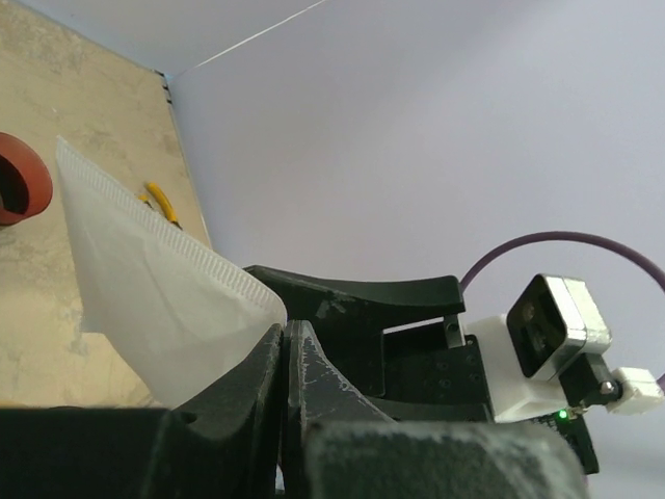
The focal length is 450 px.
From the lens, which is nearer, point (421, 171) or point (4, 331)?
point (4, 331)

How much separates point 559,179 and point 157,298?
0.719m

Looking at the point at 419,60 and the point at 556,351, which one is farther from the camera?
the point at 419,60

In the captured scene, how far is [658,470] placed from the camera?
0.697 metres

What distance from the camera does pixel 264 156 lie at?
873 mm

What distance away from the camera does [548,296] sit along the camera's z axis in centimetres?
21.2

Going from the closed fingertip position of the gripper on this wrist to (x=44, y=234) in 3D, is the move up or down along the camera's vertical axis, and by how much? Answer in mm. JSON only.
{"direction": "up", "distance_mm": 43}

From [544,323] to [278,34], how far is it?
2.686 ft

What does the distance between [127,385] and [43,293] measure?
157mm

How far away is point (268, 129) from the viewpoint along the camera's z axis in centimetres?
87.0

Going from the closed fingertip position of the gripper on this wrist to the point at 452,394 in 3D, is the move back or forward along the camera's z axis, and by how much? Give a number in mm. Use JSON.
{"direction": "forward", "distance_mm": 86}

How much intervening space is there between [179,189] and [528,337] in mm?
714

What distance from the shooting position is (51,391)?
459 millimetres

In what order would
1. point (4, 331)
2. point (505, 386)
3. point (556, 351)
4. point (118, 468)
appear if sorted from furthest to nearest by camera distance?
point (4, 331)
point (505, 386)
point (556, 351)
point (118, 468)

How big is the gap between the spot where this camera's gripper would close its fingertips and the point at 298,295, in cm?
9.9

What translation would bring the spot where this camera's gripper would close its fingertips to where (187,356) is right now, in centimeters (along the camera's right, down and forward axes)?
(-4.3, 1.6, 2.4)

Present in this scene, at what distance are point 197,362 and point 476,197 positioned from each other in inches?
26.66

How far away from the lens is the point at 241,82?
0.886m

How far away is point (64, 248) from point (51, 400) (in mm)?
180

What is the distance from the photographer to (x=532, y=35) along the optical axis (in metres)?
0.737

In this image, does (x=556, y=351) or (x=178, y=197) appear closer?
(x=556, y=351)

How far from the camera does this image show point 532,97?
2.422 ft

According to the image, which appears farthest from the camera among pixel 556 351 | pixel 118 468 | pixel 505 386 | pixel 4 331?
pixel 4 331

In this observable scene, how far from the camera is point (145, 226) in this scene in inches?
6.52

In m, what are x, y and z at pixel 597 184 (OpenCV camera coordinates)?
(0.417, -0.102, 0.713)

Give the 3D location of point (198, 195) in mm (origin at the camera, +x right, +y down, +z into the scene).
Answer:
(-277, -110, 913)

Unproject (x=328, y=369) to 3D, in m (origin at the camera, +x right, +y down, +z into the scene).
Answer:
(-0.001, 0.027, 0.100)
